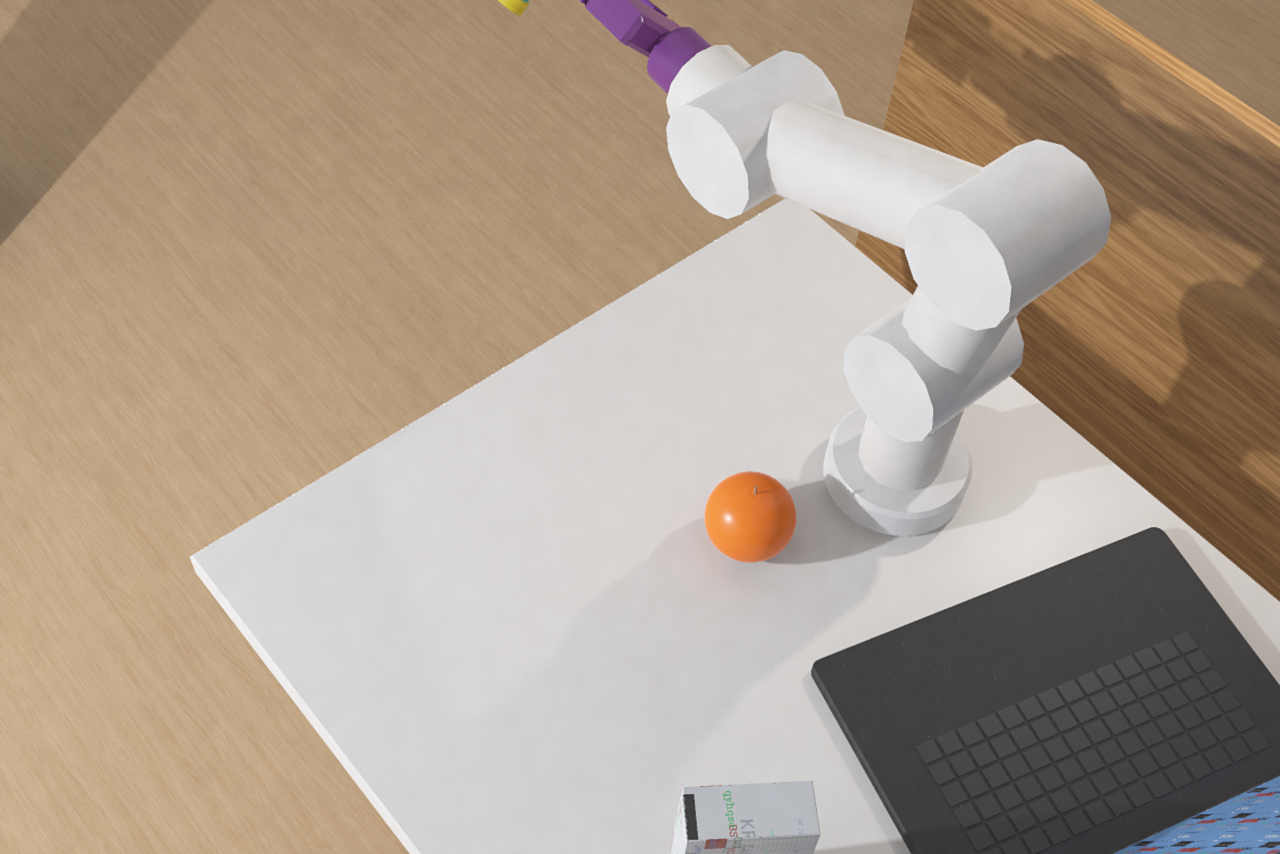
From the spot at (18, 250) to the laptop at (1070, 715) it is 2.1 meters.
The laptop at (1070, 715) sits 1.2 meters from the camera.
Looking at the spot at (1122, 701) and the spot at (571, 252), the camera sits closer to the spot at (1122, 701).
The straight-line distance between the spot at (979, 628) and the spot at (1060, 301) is 0.4 meters.
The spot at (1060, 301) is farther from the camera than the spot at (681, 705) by 0.3 meters.
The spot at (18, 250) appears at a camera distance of 2.6 meters.
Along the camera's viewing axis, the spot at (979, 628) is 1.3 meters out.
